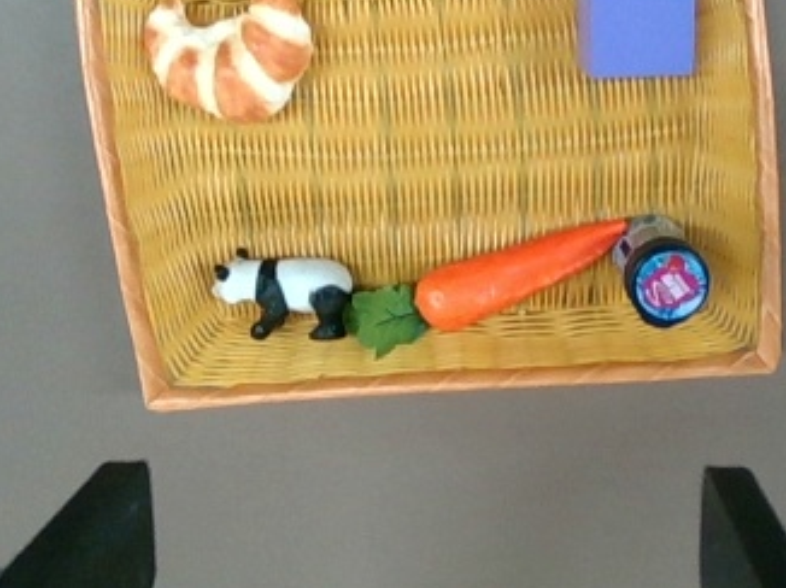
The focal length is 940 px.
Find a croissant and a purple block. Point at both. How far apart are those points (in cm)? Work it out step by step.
Croissant: pixel (232, 68), depth ≈ 55.4 cm
Purple block: pixel (635, 13), depth ≈ 53.3 cm
Offset across the image ≈ 23.7 cm
Depth offset = 55.4 - 53.3 = 2.1 cm
Distance = √(offset across the image² + depth offset²) = √(23.7² + 2.1²) = 23.8 cm
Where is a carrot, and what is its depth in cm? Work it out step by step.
Pixel: (473, 290)
Opposite edges: (420, 310), (627, 222)
Size in the image = √((627 - 420)² + (310 - 222)²) = 225 px
True size ≈ 14.2 cm
Depth = focal length · true size / size in the image = 940 · 14.2 / 225 = 59.3 cm
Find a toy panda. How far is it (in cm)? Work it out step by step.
Pixel: (280, 285)
Opposite edges: (212, 289), (346, 305)
Size in the image = √((346 - 212)² + (305 - 289)²) = 135 px
True size ≈ 8.7 cm
Depth = focal length · true size / size in the image = 940 · 8.7 / 135 = 60.6 cm
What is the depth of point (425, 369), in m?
0.581
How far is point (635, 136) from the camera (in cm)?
60.4
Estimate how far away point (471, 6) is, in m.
0.595
